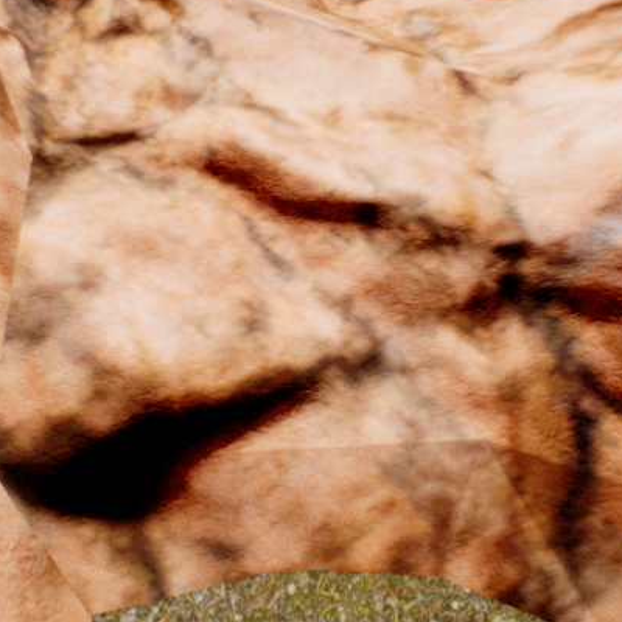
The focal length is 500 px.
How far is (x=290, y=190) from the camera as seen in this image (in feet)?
13.0

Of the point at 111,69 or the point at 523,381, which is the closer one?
the point at 523,381

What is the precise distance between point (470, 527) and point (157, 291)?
2.52 m

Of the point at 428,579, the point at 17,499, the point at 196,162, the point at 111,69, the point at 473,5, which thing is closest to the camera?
the point at 17,499

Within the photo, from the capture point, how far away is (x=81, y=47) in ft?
16.1

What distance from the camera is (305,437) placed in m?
3.02

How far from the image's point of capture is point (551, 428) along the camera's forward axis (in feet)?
9.72

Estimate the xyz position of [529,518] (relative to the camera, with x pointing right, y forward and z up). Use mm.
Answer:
(1286, 3079, -1191)

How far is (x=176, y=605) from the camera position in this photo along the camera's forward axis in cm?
308

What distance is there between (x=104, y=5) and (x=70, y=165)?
6.91 ft

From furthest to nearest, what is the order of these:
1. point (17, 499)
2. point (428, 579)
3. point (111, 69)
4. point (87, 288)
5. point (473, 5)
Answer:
point (473, 5), point (111, 69), point (87, 288), point (428, 579), point (17, 499)

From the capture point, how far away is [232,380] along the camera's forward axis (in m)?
3.21

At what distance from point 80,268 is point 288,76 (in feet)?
8.18

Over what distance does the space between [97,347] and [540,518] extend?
2902 millimetres

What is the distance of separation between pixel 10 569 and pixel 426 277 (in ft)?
9.60

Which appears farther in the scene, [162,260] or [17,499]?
[162,260]

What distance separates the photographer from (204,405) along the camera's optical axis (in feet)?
10.2

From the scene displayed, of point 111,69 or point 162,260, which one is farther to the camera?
point 111,69

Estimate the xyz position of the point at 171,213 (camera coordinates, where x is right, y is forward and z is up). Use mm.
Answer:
(-1130, 3995, 812)

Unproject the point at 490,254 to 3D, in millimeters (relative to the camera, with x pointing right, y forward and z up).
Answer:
(1277, 3488, 422)

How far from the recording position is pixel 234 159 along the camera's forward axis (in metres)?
4.18

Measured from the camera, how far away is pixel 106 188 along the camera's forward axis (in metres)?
4.13

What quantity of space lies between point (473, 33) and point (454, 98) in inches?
51.2
